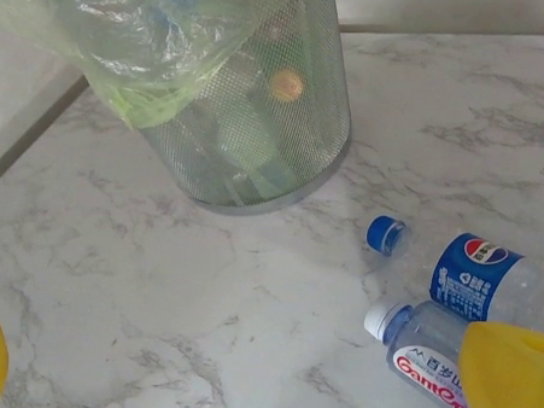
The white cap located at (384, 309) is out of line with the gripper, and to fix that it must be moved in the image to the left.
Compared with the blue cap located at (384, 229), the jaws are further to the left in the image.
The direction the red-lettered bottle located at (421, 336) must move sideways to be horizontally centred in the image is left.
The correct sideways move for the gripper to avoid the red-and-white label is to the left.
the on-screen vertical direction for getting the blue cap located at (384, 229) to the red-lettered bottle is down
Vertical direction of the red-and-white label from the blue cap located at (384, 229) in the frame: down
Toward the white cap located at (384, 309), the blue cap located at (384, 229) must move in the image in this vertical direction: down.
